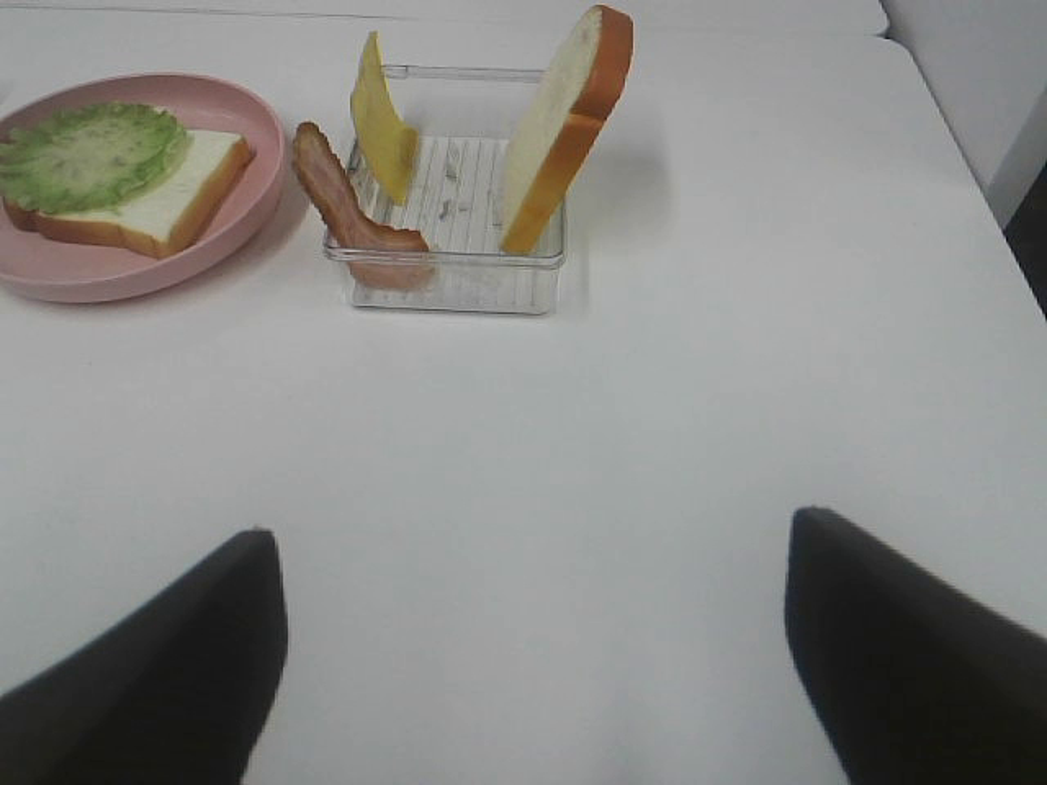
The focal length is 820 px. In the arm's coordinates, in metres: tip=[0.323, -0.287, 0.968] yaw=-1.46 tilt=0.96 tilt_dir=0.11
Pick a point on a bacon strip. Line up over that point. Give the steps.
Bacon strip: at (318, 167)
Spot straight below the gripper: below the picture
Gap right in the picture ≈ -0.103 m
Gap up in the picture ≈ 0.290 m
Picture right, in the arm's axes = (cos(yaw), sin(yaw)) = (cos(-1.46), sin(-1.46)) = (0.111, -0.994)
Picture up, in the arm's axes = (-sin(yaw), cos(yaw)) = (0.994, 0.111)
Move = gap right × picture right + gap up × picture up = -0.103 × (0.111, -0.994) + 0.290 × (0.994, 0.111) = (0.277, 0.135) m
Target = tip + move = (0.323, -0.287) + (0.277, 0.135) = (0.600, -0.152) m
Length of the move = √(0.277² + 0.135²) = 0.308 m
Lined up before the move (within 0.02 m)? 0.308 ≥ 0.02, so no
